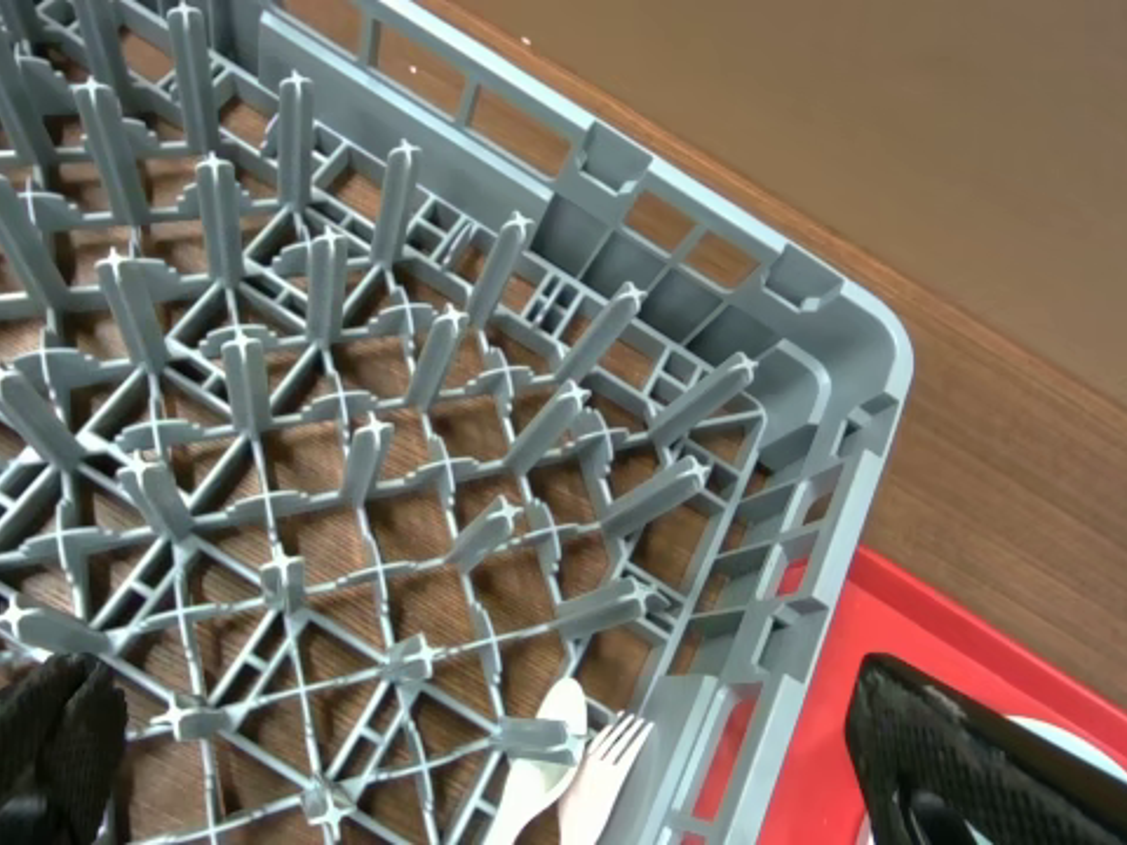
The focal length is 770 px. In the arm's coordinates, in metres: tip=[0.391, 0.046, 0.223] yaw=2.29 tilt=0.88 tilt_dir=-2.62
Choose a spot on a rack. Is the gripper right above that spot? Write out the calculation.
Rack: at (837, 402)
Going straight down, the gripper lands at: (349, 729)
Offset right in the picture ≈ 0.198 m
Offset up in the picture ≈ 0.134 m
Picture right, in the arm's axes = (cos(yaw), sin(yaw)) = (cos(2.29), sin(2.29)) = (-0.659, 0.752)
Picture up, in the arm's axes = (-sin(yaw), cos(yaw)) = (-0.752, -0.659)
Move = offset right * picture right + offset up * picture up = 0.198 * (-0.659, 0.752) + 0.134 * (-0.752, -0.659) = (-0.231, 0.061) m
Goal = tip + move = (0.391, 0.046) + (-0.231, 0.061) = (0.160, 0.107) m
Length of the move = sqrt((-0.231)^2 + 0.061^2) = 0.239 m
Lined up (within 0.02 m)? 0.239 >= 0.02, so no
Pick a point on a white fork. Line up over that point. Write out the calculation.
White fork: at (599, 764)
Going straight down, the gripper lands at: (349, 729)
Offset right in the picture ≈ 0.097 m
Offset up in the picture ≈ -0.013 m
Picture right, in the arm's axes = (cos(yaw), sin(yaw)) = (cos(2.29), sin(2.29)) = (-0.659, 0.752)
Picture up, in the arm's axes = (-sin(yaw), cos(yaw)) = (-0.752, -0.659)
Move = offset right * picture right + offset up * picture up = 0.097 * (-0.659, 0.752) + (-0.013) * (-0.752, -0.659) = (-0.054, 0.082) m
Goal = tip + move = (0.391, 0.046) + (-0.054, 0.082) = (0.337, 0.128) m
Length of the move = sqrt((-0.054)^2 + 0.082^2) = 0.098 m
Lined up to begin with (within 0.02 m)? 0.098 >= 0.02, so no
